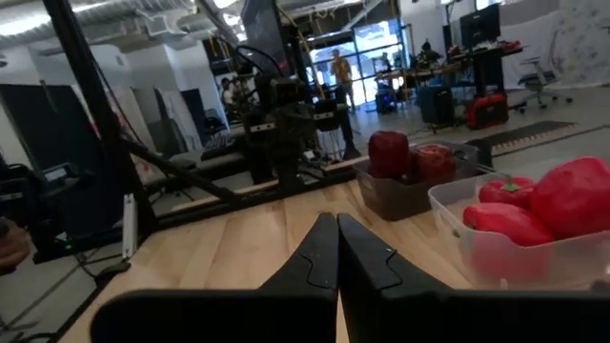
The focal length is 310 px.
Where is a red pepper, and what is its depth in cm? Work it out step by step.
Location: (570, 194)
Edge pixels: (570, 162), (570, 237)
Size in pixels = 237 − 162 = 75 px
True size ≈ 7.4 cm
Distance from the camera = focal length × true size / size in pixels = 310 × 7.4 / 75 = 30.6 cm
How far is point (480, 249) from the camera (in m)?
0.303
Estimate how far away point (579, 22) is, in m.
4.712
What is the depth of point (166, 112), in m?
5.006
